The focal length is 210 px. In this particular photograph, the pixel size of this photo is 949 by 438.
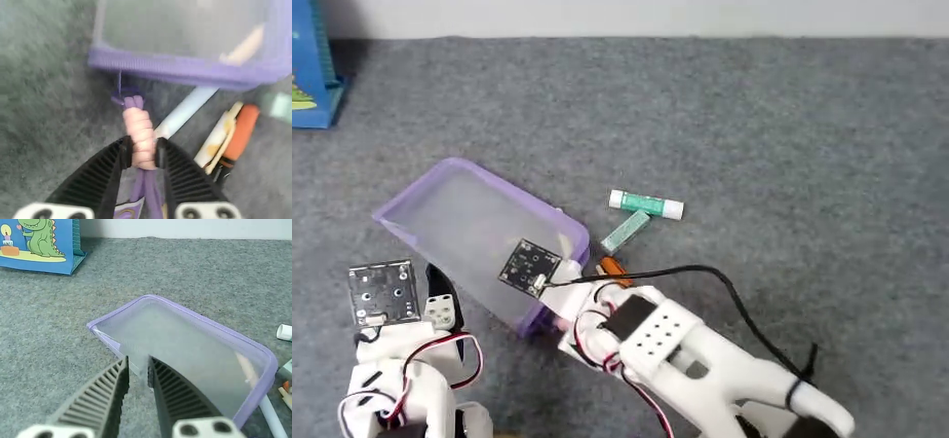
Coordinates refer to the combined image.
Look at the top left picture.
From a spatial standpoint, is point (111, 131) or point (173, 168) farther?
point (111, 131)

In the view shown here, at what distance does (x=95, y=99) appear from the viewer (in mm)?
144

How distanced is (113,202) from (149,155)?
0.034m

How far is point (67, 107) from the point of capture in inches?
5.61

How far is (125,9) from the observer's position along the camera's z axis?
143 mm

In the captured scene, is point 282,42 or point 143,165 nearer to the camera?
point 143,165

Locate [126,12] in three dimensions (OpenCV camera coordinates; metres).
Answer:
(-0.017, -0.067, 0.143)

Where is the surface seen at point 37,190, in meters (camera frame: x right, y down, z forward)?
(-0.079, 0.057, 0.145)

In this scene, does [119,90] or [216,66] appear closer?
[216,66]

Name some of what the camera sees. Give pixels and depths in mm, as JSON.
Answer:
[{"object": "white round rod", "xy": [182, 114], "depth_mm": 142}, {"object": "pale peach stick", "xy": [241, 45], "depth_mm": 153}]

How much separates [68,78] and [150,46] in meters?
0.061

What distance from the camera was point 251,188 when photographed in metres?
0.160

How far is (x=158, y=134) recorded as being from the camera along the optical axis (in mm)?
141

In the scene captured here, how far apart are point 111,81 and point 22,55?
0.060 meters

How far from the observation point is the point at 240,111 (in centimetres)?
14.9

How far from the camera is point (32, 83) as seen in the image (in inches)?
5.48

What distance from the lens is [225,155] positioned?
0.480 feet

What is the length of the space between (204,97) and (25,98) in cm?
12.2
